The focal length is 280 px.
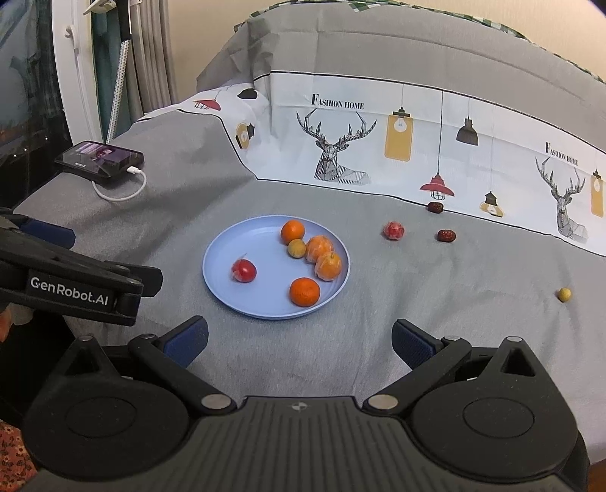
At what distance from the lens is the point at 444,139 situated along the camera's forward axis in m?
0.552

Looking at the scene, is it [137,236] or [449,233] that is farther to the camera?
[449,233]

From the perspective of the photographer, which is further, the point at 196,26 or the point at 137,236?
the point at 196,26

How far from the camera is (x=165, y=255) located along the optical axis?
39.3 cm

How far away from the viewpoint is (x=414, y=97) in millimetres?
550

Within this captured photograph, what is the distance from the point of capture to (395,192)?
564 millimetres

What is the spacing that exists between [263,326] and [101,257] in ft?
0.702

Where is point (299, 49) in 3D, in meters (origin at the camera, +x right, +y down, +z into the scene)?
(-0.006, -0.504, 0.567)

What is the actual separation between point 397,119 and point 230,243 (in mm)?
470

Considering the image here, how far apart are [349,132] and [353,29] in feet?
0.920

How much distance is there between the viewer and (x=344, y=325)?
1.067 feet

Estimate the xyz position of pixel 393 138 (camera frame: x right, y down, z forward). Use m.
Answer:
(0.211, -0.264, 0.586)

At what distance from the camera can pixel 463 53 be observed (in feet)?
1.543

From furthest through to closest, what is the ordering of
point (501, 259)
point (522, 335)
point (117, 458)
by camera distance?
point (501, 259) > point (522, 335) > point (117, 458)

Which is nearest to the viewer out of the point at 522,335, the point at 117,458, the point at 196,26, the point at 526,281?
the point at 117,458

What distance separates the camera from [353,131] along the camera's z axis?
2.004ft

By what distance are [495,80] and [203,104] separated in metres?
0.699

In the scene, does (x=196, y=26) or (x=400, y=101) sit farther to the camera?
(x=196, y=26)

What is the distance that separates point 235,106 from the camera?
571 mm

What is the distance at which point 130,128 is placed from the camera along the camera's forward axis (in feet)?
1.547

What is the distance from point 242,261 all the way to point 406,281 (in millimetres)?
226

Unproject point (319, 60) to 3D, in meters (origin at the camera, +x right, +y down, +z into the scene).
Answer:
(0.045, -0.471, 0.574)

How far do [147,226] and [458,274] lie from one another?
18.18 inches
